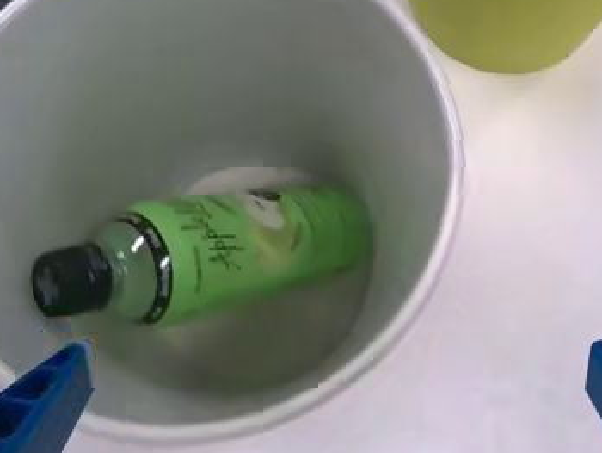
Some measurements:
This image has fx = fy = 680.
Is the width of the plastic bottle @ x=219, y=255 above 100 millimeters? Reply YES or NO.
NO.
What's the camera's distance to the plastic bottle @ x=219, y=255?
~371 millimeters.
